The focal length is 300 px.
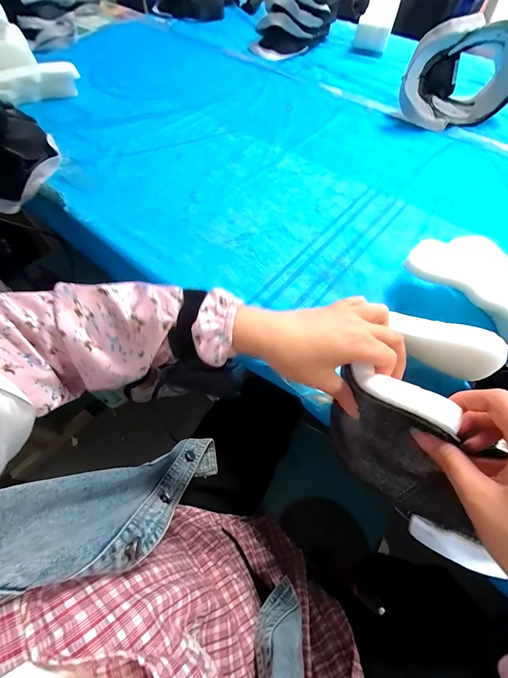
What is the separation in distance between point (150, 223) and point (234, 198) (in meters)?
0.16

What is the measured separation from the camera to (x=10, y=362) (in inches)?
8.74

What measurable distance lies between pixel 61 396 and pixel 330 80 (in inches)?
38.68

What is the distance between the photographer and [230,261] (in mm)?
488

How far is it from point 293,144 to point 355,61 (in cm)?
49.2

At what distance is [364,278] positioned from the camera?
46.4 cm

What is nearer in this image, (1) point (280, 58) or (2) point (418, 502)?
(2) point (418, 502)

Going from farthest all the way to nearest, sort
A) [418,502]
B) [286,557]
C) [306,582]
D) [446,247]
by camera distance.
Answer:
[286,557] → [306,582] → [446,247] → [418,502]

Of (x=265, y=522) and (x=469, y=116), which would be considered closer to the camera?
(x=265, y=522)

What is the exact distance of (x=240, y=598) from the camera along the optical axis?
33.4cm

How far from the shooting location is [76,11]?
1.03 m

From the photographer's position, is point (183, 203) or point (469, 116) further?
point (469, 116)

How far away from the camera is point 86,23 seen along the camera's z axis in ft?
3.65

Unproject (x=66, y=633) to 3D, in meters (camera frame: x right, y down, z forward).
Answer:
(-0.102, 0.159, 0.165)

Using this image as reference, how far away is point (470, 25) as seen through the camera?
1.763 ft

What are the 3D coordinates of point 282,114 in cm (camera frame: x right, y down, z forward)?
(6.6, -53.2, 69.5)

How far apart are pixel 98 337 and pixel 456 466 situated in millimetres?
285

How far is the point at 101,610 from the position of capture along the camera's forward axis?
183 mm

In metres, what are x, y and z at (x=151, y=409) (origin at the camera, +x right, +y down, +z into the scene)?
(-0.381, 0.257, 1.110)

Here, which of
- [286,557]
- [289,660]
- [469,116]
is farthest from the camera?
[469,116]

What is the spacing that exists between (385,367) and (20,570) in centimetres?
27.3

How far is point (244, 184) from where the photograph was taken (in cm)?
58.4

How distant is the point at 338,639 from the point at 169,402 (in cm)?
85.4
